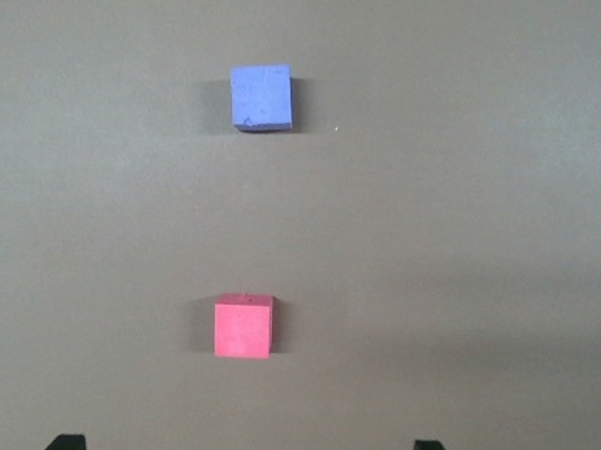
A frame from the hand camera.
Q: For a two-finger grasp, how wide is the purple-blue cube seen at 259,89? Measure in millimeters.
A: About 60 millimeters.
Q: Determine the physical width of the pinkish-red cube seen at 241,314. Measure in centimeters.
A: Approximately 6.1 centimeters.
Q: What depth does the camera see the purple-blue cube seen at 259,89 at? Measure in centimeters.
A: Its depth is about 57.1 centimeters.
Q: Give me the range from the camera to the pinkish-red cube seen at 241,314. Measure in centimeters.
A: It's about 59.9 centimeters away.
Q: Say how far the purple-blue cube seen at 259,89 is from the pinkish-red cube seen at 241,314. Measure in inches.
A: approx 9.4 inches
